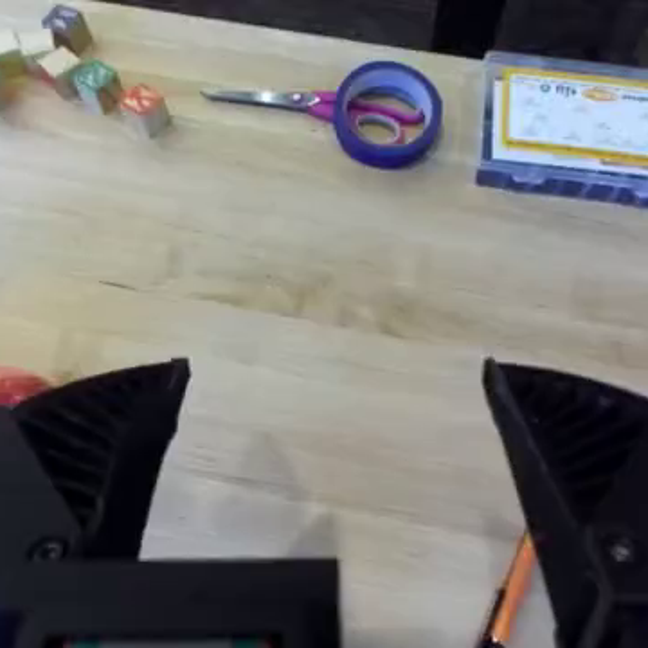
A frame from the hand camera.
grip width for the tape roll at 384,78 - 9 cm
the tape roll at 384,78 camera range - 60 cm
